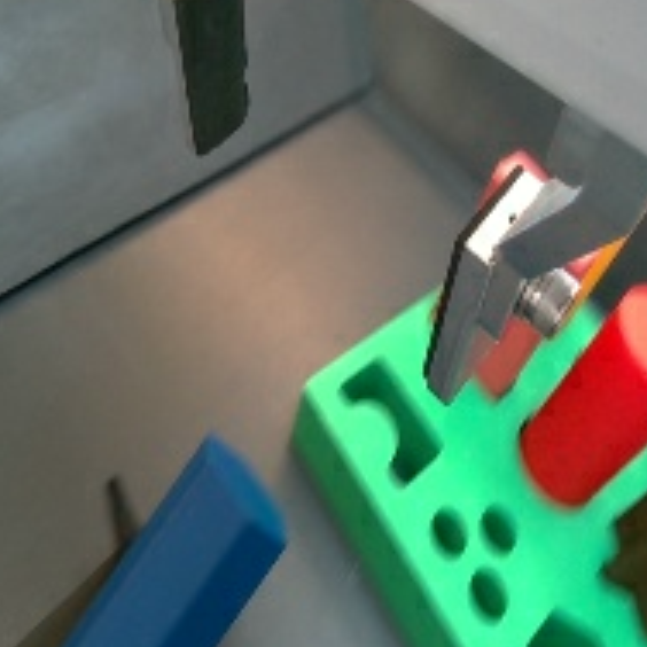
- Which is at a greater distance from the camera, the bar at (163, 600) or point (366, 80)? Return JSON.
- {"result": "point (366, 80)"}
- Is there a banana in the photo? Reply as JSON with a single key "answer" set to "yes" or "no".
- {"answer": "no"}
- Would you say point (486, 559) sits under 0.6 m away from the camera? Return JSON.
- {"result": true}
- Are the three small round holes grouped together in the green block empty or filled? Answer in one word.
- Empty
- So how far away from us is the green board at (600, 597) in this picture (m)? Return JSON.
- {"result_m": 0.314}
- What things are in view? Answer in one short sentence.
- A green block with cut-out holes, a red cylinder, a blue faceted object, and metal gripper parts are in view over a grey surface.
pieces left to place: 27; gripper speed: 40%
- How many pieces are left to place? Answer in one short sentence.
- There are 27 pieces left to place.
